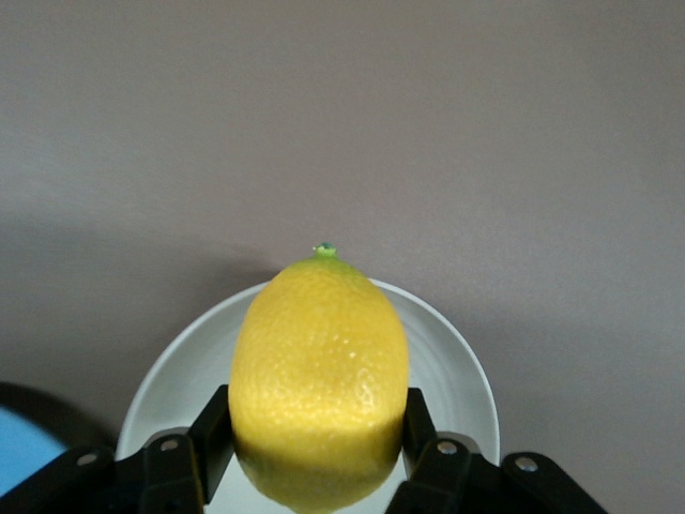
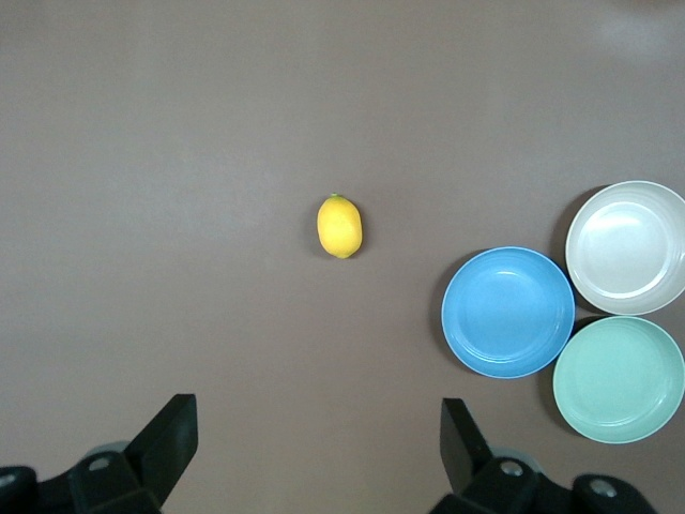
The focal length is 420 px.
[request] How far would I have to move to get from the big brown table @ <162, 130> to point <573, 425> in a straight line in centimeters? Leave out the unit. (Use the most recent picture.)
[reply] 76.4
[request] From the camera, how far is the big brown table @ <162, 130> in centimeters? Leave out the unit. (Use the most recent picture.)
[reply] 62.0
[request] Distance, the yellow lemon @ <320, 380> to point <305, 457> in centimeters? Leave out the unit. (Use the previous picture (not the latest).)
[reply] 2.1
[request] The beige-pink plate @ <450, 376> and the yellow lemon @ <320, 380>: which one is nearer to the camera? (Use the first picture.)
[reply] yellow lemon
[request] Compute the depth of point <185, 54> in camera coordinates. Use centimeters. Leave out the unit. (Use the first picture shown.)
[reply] 21.8
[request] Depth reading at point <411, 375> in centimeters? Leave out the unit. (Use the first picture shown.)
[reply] 23.0
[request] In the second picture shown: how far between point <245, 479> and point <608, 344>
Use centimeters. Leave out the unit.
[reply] 60.7
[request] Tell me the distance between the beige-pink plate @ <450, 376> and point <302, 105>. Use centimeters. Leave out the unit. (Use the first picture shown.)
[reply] 17.0
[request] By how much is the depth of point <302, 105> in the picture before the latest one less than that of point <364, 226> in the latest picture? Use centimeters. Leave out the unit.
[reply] 39.9
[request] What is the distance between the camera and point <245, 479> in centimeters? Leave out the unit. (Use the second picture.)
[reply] 66.4
